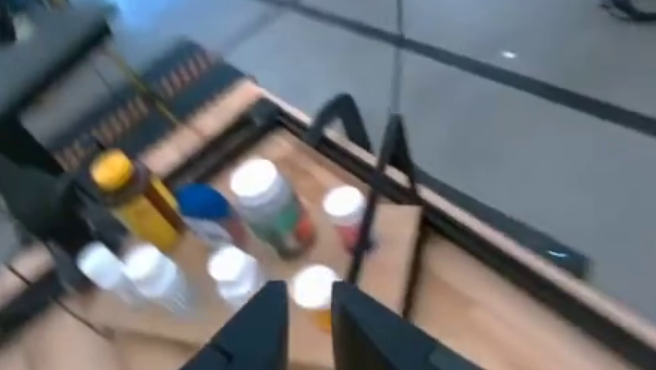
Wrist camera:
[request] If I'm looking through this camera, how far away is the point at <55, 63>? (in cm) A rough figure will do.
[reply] 99cm
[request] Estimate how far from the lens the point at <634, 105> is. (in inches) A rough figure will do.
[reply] 68in
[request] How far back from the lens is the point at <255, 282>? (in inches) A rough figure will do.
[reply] 19in
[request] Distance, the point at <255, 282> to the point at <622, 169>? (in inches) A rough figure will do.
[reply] 57in
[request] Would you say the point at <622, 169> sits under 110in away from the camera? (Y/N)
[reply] Y
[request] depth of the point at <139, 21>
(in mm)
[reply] 3391mm
